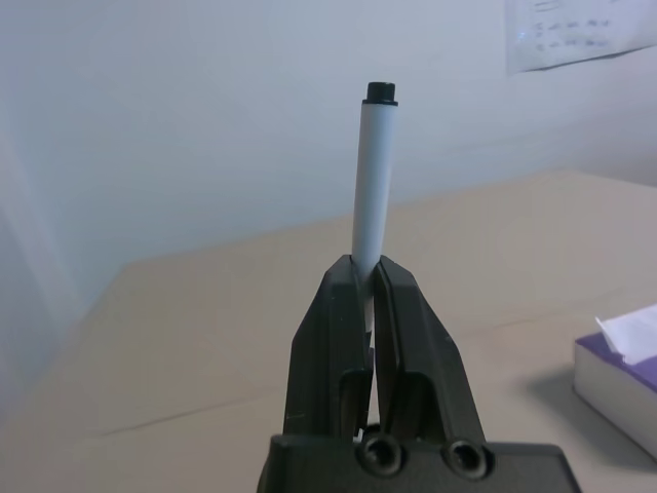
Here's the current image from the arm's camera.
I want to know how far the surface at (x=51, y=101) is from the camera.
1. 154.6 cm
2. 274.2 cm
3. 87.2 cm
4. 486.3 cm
3. 87.2 cm
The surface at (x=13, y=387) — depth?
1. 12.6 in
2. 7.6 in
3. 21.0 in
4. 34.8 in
4. 34.8 in
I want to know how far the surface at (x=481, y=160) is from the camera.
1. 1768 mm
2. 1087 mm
2. 1087 mm
